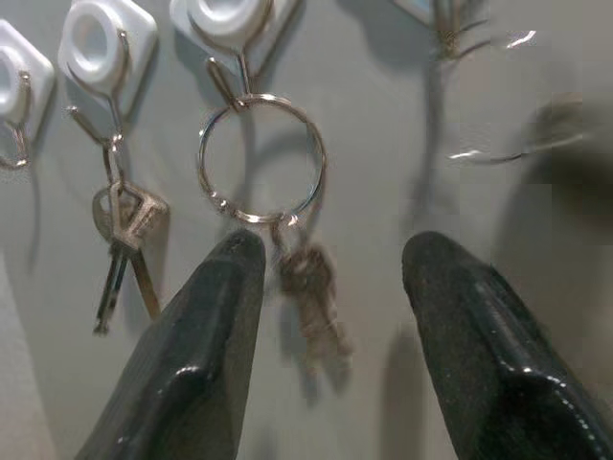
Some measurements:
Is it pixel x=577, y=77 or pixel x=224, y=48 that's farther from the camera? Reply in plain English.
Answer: Given pixel x=577, y=77 and pixel x=224, y=48, the farther one from the lens is pixel x=224, y=48.
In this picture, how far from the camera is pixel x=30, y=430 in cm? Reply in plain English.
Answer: Looking through the camera, pixel x=30, y=430 is about 24.7 cm away.
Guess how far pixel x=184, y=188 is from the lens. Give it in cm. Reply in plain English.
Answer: The z-distance from the camera to pixel x=184, y=188 is 15.6 cm.
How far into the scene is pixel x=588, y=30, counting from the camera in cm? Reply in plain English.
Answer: Pixel x=588, y=30 sits 9.3 cm from the camera.
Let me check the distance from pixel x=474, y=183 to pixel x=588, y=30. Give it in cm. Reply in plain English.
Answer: The real-world distance between pixel x=474, y=183 and pixel x=588, y=30 is approximately 4.4 cm.
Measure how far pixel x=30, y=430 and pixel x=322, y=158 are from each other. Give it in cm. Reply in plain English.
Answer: Straight-line distance, pixel x=30, y=430 to pixel x=322, y=158: 26.5 cm.
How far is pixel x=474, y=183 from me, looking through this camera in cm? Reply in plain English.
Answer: From the lens, pixel x=474, y=183 is about 11.1 cm away.
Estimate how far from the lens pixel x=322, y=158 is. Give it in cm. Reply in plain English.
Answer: The distance between the lens and pixel x=322, y=158 is 12.9 cm.
